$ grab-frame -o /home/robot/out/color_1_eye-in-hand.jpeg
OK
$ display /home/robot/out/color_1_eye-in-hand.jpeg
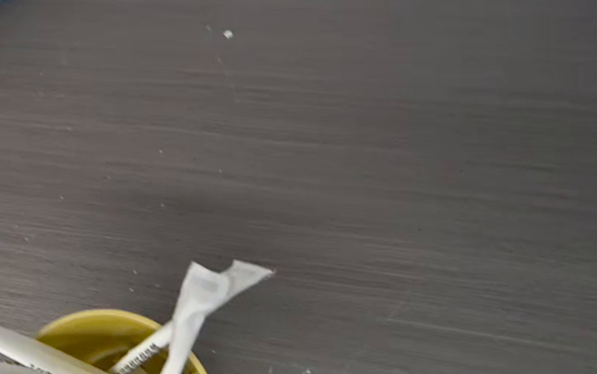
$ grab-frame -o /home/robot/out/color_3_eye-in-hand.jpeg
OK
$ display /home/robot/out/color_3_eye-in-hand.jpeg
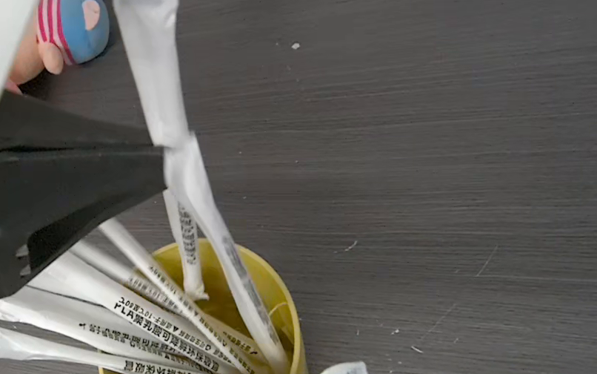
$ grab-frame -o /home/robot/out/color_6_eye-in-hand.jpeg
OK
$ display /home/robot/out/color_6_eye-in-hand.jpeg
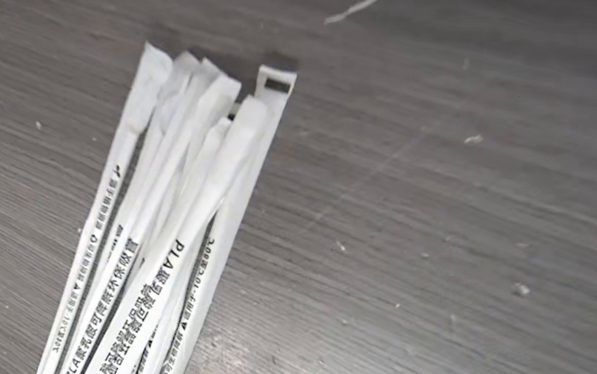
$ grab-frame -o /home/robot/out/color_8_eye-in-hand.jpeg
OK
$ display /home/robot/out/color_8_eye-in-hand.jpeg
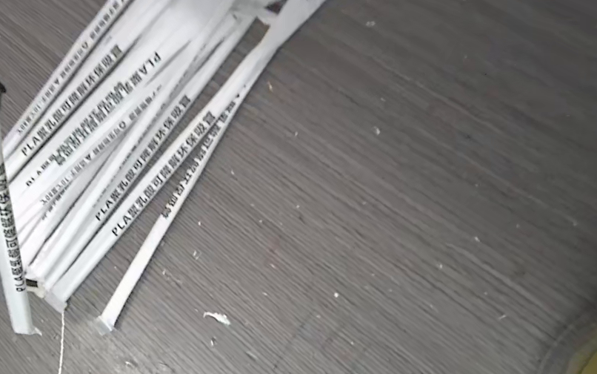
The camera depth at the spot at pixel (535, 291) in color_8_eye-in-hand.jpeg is 28.0 cm.
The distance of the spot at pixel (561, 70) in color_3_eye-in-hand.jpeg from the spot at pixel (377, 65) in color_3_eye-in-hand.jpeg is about 13.3 cm.
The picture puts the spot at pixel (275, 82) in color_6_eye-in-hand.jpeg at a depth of 21.7 cm.
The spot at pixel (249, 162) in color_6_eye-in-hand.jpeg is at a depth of 22.1 cm.
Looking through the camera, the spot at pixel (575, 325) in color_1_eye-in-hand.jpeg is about 41.6 cm away.
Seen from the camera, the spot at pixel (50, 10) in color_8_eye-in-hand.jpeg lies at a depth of 32.3 cm.
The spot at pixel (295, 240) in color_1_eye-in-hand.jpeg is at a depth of 40.8 cm.
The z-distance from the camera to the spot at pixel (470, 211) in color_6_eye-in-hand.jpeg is 21.2 cm.
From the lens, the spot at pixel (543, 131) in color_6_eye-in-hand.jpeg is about 20.6 cm away.
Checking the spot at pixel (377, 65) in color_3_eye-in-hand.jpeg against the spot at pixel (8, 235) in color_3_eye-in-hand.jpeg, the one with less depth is the spot at pixel (8, 235) in color_3_eye-in-hand.jpeg.
